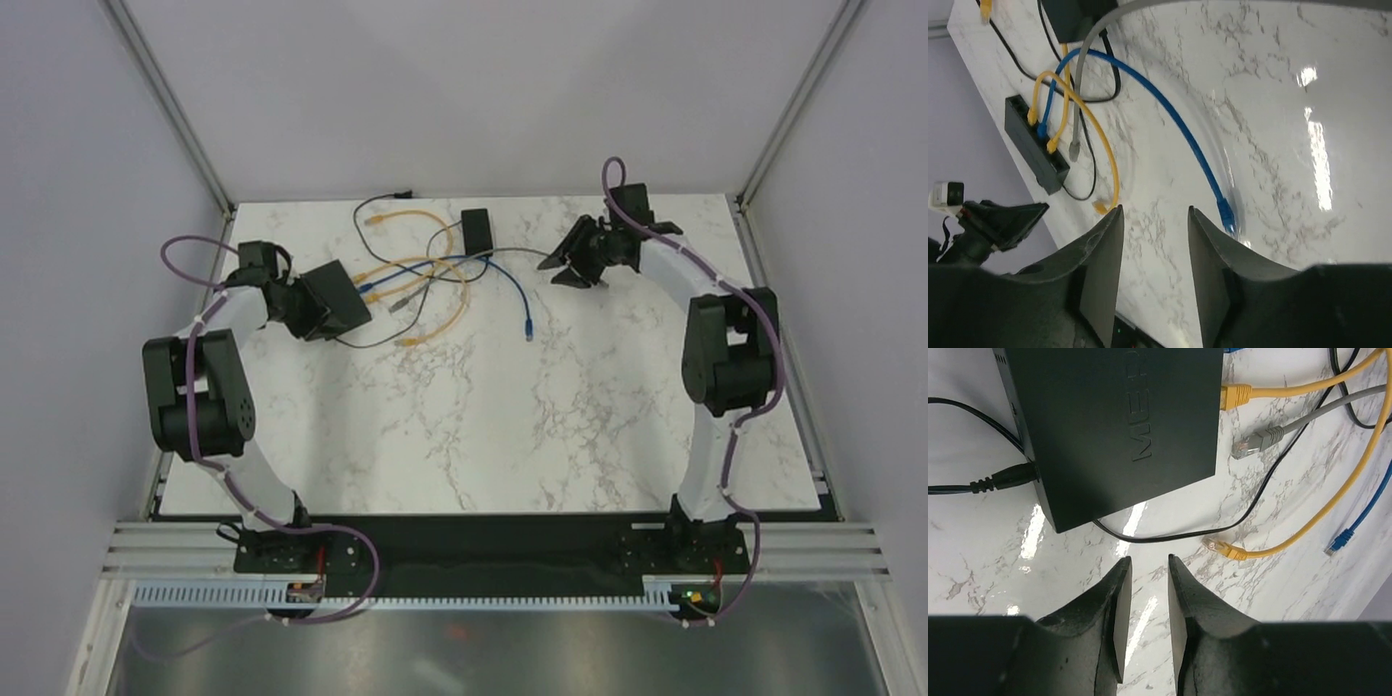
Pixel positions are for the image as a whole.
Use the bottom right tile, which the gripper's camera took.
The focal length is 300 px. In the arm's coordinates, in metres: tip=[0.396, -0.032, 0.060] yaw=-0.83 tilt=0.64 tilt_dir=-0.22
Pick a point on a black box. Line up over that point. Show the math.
Black box: pixel (1109, 414)
Where the gripper would land: (1105, 518)
Error right in the picture ≈ -0.007 m
Error up in the picture ≈ 0.067 m
Picture right, in the arm's axes = (cos(yaw), sin(yaw)) = (cos(-0.83), sin(-0.83)) = (0.675, -0.738)
Picture up, in the arm's axes = (-sin(yaw), cos(yaw)) = (0.738, 0.675)
Move = error right × picture right + error up × picture up = -0.007 × (0.675, -0.738) + 0.067 × (0.738, 0.675) = (0.045, 0.050) m
New position = tip + move = (0.396, -0.032) + (0.045, 0.050) = (0.441, 0.018) m
Distance to move = √(0.045² + 0.050²) = 0.067 m
Lined up already (within 0.02 m)? 0.067 ≥ 0.02, so no
